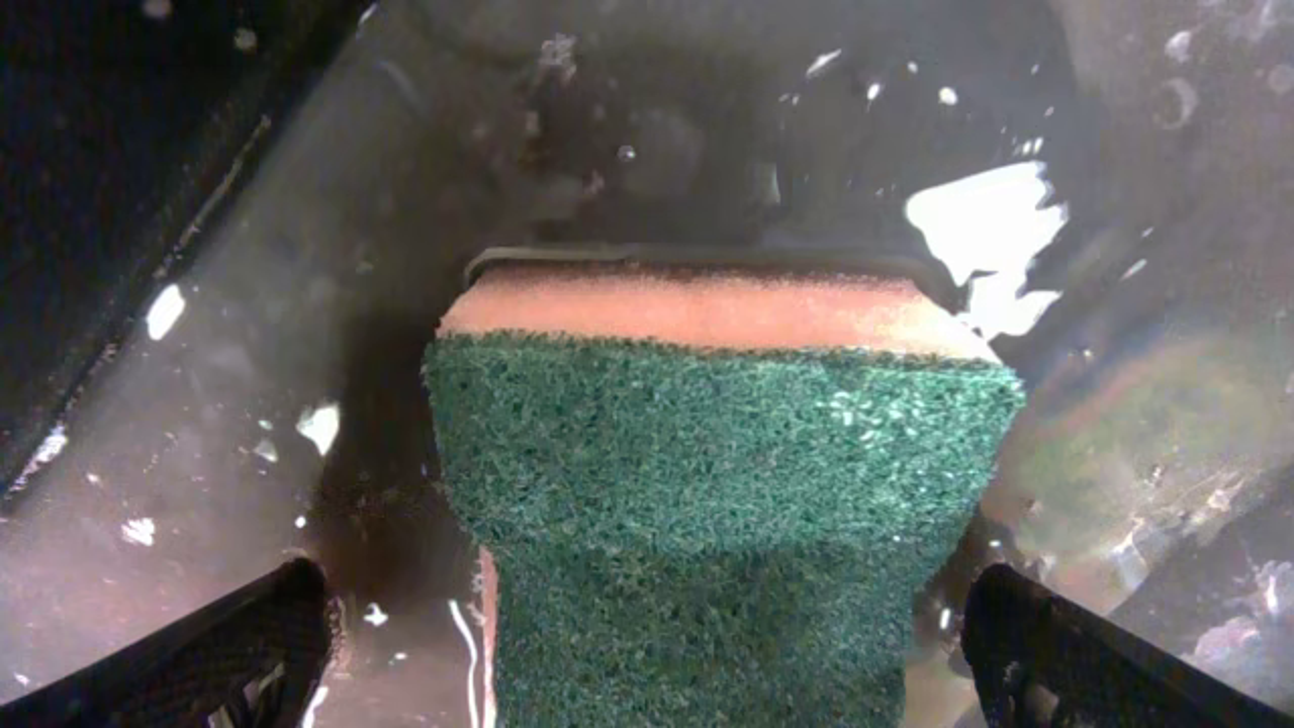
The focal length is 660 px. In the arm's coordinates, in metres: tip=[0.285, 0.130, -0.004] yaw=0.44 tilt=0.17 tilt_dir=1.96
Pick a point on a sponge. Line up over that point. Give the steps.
Sponge: at (716, 494)
Going straight down, the gripper lands at: (642, 597)
Gap right in the image ≈ 0.007 m
Gap up in the image ≈ 0.027 m
Image right, in the arm's axes = (cos(yaw), sin(yaw)) = (cos(0.44), sin(0.44)) = (0.905, 0.426)
Image up, in the arm's axes = (-sin(yaw), cos(yaw)) = (-0.426, 0.905)
Move = gap right · image right + gap up · image up = 0.007 · (0.905, 0.426) + 0.027 · (-0.426, 0.905) = (-0.005, 0.027) m
Target = tip + move = (0.285, 0.130) + (-0.005, 0.027) = (0.280, 0.157) m
Distance to move = √((-0.005)² + 0.027²) = 0.027 m
Lined up already (within 0.02 m)? 0.027 ≥ 0.02, so no
